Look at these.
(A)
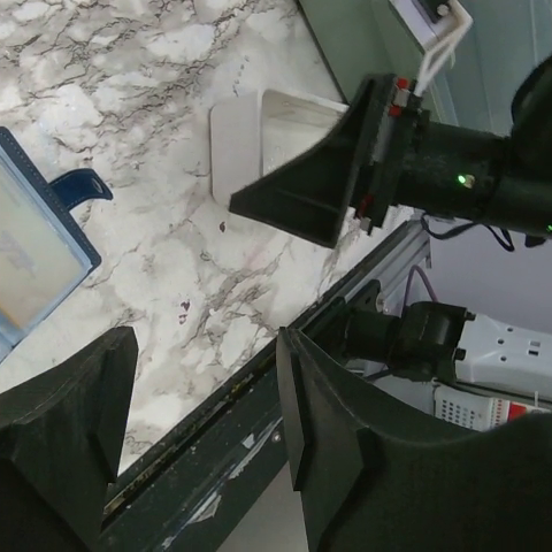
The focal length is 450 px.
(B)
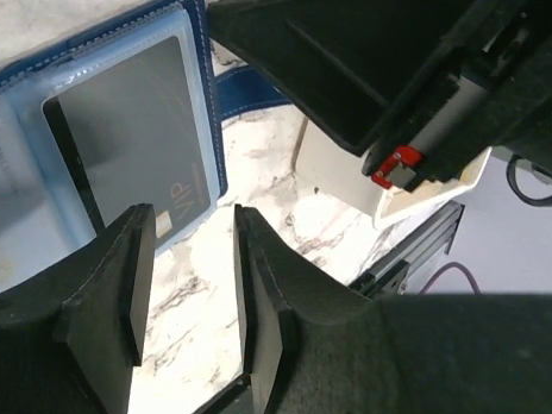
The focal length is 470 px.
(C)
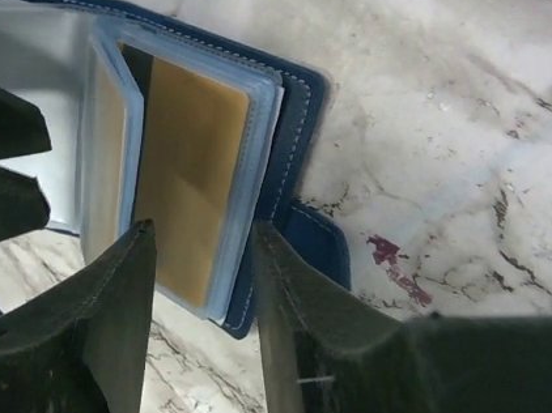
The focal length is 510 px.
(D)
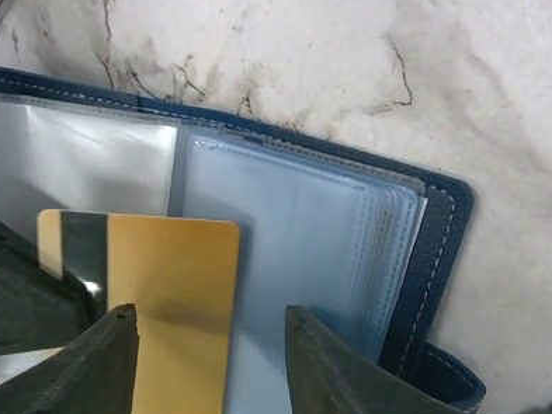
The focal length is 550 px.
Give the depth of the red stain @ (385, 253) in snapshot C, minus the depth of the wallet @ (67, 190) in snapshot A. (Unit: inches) -5.4 inches
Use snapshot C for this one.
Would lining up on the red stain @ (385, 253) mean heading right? Yep
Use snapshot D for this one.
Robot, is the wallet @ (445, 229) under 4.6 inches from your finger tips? Yep
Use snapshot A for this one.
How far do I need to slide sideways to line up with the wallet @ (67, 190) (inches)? Left: 3.7 inches
